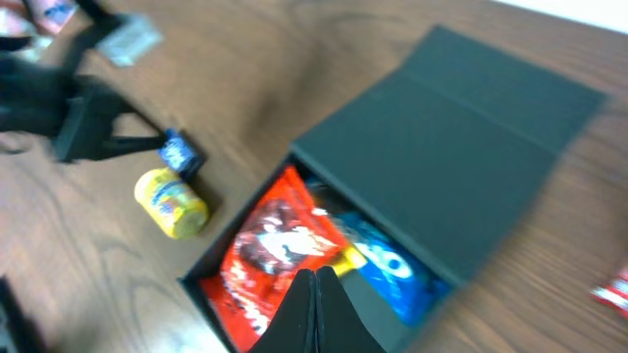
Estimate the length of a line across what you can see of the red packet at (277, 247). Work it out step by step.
True span: about 14.1 cm
Edges: (217, 311), (316, 208)
Span in the image = sqrt((316 - 217)^2 + (311 - 208)^2) = 143 px
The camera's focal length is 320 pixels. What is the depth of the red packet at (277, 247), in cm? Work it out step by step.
Distance = focal length * true span / span in the image = 320 * 14.1 / 143 = 31.6 cm
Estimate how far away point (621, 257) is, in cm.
27.4
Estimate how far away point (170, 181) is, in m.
0.412
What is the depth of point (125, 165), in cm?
51.6
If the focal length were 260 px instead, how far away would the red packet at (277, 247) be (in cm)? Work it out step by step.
Distance = focal length * true span / span in the image = 260 * 14.1 / 143 = 25.6 cm
